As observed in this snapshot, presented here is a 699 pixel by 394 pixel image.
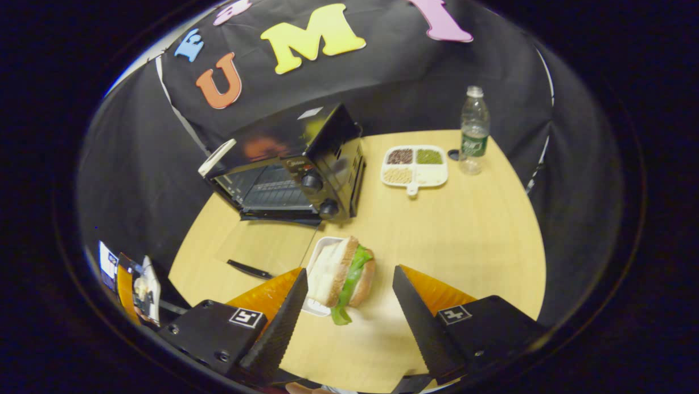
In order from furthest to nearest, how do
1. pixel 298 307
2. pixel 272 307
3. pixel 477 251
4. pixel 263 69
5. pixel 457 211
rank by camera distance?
pixel 263 69 → pixel 457 211 → pixel 477 251 → pixel 298 307 → pixel 272 307

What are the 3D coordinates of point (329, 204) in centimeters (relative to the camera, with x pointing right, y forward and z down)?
(-3.6, 32.7, 1.5)

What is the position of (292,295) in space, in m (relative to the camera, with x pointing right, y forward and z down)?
(-0.036, 0.096, 0.070)

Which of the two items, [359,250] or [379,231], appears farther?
[379,231]

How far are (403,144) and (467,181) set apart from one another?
25.4 centimetres

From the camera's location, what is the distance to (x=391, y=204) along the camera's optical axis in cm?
37.8

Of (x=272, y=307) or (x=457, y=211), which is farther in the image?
(x=457, y=211)

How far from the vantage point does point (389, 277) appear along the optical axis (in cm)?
27.0

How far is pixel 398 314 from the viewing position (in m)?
0.215

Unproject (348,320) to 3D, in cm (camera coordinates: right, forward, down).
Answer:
(0.0, 16.3, 15.8)

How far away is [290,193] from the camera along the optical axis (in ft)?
1.526

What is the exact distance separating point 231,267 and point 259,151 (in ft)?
1.168

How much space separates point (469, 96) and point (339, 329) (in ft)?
1.637

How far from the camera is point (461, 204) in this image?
319 millimetres

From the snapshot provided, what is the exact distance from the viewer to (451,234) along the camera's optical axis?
285mm

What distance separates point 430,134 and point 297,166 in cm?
48.2

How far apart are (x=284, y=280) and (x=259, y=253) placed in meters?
0.338

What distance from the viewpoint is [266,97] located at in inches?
23.32

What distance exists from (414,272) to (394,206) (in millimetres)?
257

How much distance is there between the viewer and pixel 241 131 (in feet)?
2.390

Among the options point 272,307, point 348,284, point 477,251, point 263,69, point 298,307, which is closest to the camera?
point 272,307

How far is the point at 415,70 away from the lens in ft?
1.342

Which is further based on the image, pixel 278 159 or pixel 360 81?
pixel 360 81
